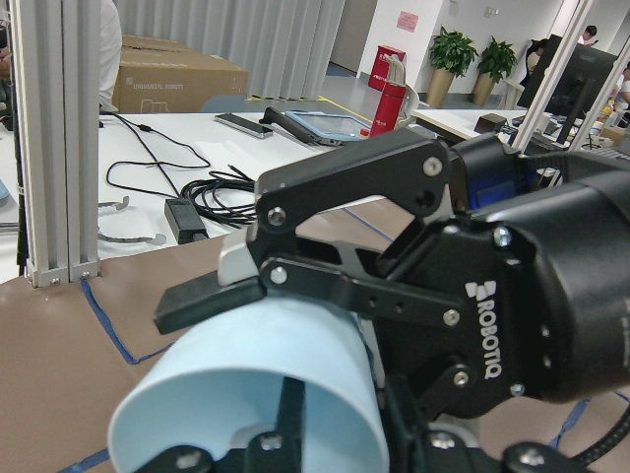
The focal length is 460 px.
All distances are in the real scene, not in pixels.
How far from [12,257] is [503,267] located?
67.5 cm

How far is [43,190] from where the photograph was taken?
1.399 ft

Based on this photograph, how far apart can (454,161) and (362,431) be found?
0.415ft

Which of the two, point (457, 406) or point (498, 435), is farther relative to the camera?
point (498, 435)

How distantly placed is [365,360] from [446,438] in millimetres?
37

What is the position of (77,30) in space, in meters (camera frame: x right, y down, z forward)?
(-0.199, -0.173, 0.378)

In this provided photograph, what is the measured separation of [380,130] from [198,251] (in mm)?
859

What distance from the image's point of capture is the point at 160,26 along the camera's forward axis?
11.118 feet

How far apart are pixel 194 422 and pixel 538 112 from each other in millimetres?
1288

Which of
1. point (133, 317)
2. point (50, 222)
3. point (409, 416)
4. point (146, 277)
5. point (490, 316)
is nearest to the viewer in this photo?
point (409, 416)

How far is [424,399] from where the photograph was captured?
158 mm

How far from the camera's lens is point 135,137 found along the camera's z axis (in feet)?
3.528

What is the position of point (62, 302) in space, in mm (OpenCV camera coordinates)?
(-267, 67, 478)

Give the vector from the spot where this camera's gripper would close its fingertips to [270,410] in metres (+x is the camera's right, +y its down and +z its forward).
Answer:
(-0.029, 0.003, 0.000)

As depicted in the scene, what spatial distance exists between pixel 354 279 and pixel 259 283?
1.18 inches

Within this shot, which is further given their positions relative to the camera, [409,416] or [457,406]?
[457,406]

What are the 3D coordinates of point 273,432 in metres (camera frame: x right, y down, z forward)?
(-0.011, 0.049, 0.115)

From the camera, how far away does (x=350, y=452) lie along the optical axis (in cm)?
15.7

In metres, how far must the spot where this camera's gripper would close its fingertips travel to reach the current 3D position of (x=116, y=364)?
0.345

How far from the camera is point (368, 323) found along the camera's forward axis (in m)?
0.153

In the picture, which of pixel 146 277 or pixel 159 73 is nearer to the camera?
pixel 146 277

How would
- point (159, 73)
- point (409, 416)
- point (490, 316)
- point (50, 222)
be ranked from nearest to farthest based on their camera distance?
1. point (409, 416)
2. point (490, 316)
3. point (50, 222)
4. point (159, 73)

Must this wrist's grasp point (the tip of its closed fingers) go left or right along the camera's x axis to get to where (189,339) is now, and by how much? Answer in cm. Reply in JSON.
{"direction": "left", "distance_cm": 5.0}

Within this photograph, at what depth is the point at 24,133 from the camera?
0.400 meters

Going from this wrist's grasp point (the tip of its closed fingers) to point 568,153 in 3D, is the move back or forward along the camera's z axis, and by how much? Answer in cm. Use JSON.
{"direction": "forward", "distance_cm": 2.7}

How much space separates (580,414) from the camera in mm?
535

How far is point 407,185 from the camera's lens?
140 millimetres
